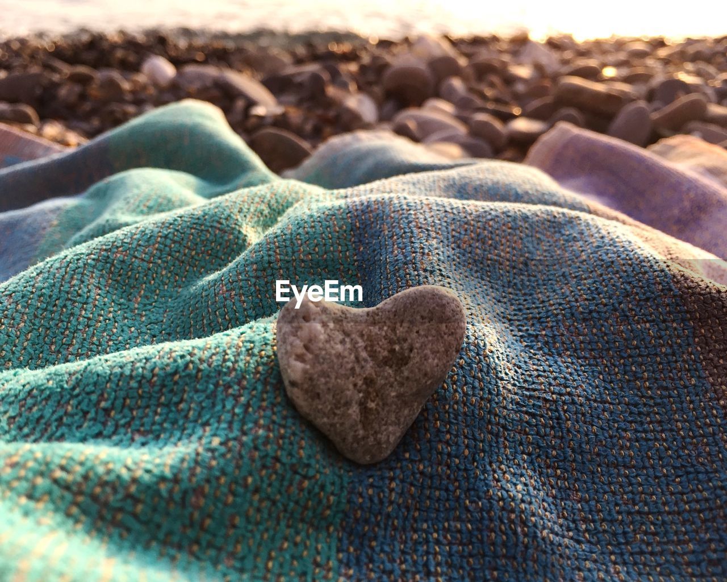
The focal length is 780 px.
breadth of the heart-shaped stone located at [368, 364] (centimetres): 4.0
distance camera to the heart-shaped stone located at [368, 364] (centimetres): 16.1
